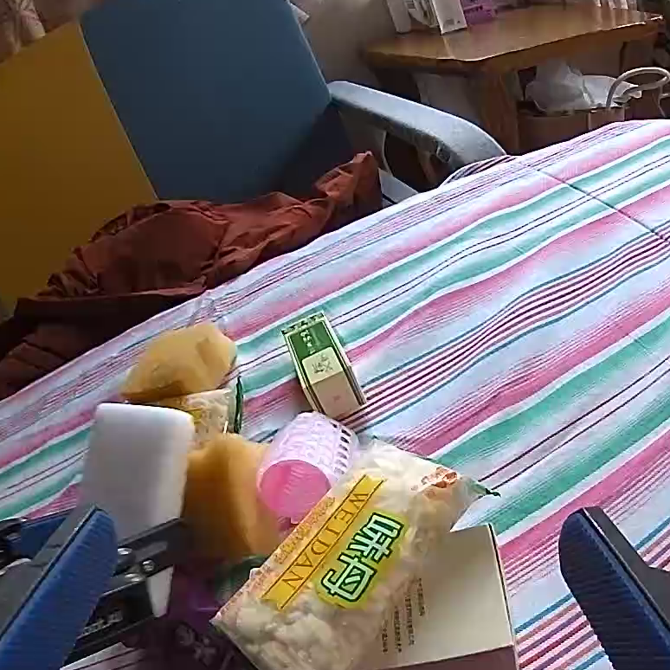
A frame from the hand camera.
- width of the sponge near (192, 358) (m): 0.08
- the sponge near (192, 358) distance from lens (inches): 14
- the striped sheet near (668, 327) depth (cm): 28
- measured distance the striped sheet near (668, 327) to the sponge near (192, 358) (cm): 31
